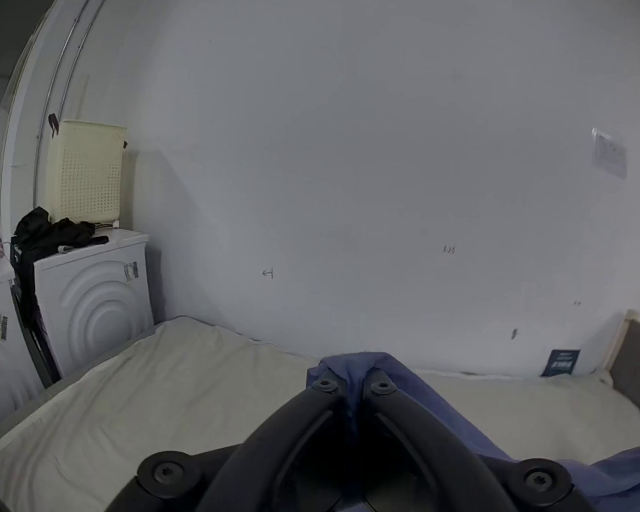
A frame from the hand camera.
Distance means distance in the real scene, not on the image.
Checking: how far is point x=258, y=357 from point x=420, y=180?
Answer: I'd say 81.7 centimeters.
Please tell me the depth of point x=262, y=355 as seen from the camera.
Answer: Close to 88.1 centimeters.
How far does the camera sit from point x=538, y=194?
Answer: It's roughly 66.5 centimeters from the lens.
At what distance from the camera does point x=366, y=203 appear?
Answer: Close to 85.0 centimeters.
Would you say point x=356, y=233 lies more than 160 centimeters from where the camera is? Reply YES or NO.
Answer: NO
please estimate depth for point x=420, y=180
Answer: Approximately 78.4 centimeters.
